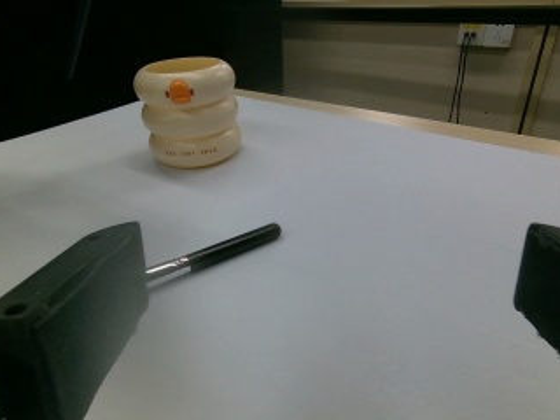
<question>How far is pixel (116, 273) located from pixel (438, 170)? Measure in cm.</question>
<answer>35.0 centimeters</answer>
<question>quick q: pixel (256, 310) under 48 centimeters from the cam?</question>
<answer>yes</answer>
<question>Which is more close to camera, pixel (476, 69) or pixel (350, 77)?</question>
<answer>pixel (476, 69)</answer>
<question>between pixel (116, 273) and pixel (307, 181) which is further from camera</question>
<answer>pixel (307, 181)</answer>
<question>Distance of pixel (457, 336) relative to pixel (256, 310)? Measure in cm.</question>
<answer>11.5 centimeters</answer>
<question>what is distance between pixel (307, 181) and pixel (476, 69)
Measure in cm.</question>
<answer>126.6 centimeters</answer>
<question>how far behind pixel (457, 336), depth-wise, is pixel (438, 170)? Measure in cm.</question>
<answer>16.5 centimeters</answer>
